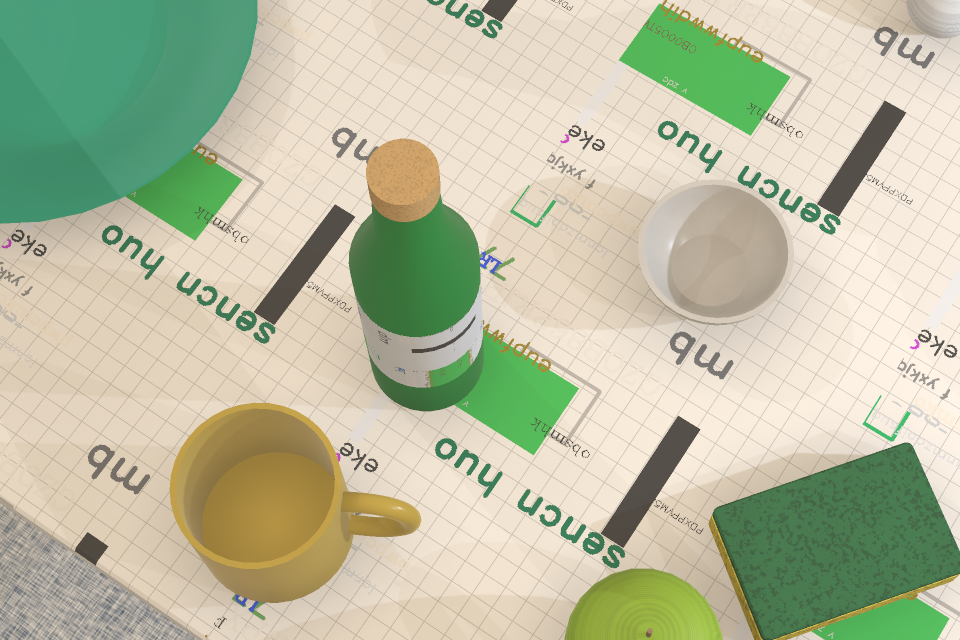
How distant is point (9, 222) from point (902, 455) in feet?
1.579

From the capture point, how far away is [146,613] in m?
1.663

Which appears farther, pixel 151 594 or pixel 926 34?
pixel 926 34

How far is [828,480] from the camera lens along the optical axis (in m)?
0.892

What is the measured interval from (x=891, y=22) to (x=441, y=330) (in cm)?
35.6

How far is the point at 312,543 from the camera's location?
83.1 centimetres

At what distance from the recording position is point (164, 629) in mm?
1657

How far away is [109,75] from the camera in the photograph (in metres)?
1.002

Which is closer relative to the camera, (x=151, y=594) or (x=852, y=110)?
(x=151, y=594)

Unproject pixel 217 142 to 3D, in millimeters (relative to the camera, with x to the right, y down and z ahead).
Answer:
(-146, -99, 991)

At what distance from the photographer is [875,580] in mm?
874

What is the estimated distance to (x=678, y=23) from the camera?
1012mm

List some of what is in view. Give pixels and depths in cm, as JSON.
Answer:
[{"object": "bowl", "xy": [715, 252], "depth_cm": 95.9}, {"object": "sponge", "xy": [835, 544], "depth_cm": 88.0}]

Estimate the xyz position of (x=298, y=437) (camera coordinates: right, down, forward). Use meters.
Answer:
(-0.090, 0.058, 0.888)

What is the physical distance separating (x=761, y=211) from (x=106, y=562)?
1.267 feet

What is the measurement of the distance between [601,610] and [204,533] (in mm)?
213

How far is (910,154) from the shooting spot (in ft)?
3.221
